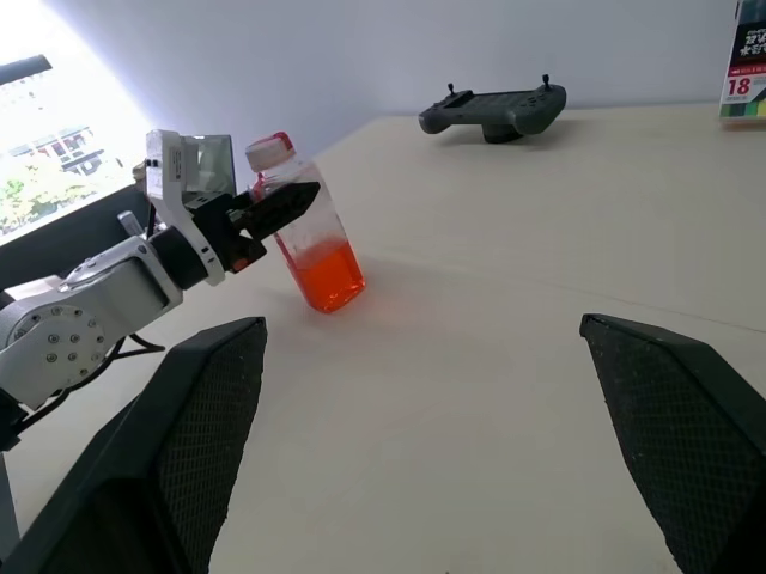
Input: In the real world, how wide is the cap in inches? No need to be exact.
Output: 1in
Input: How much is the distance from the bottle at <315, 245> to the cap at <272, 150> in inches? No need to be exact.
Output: 3in
